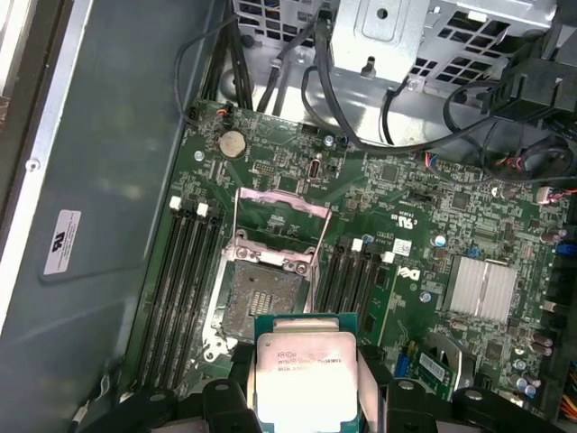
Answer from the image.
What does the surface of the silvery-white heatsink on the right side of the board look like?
It has a row of straight, parallel ridges or fins.
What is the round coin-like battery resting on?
It is on the green circuit board, near the board's top left corner.
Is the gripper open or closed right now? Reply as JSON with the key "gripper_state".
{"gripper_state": "closed"}
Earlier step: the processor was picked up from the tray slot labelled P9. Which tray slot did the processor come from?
Slot P9
Guess how far the spot at pixel [414, 148] is from the lens. Tell me briefly.
26.7 cm.
What's the z-distance of the spot at [284, 196] from the camera? Tell me briefly.
Roughly 27.3 cm from the viewpoint.
The spot at pixel [25, 178] is how far from the camera? Tell me briefly.
It's about 12.6 cm away.
